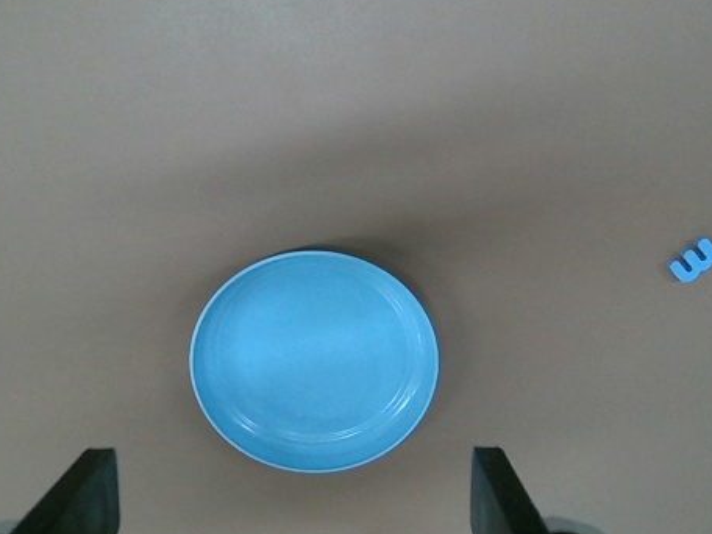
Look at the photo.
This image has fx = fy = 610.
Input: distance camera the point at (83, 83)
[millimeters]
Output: 427 mm
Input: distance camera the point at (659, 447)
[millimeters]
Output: 556 mm
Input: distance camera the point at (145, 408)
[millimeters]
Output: 517 mm
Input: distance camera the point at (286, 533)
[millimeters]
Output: 568 mm
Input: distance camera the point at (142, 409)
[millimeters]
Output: 517 mm
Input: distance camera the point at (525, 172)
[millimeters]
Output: 466 mm
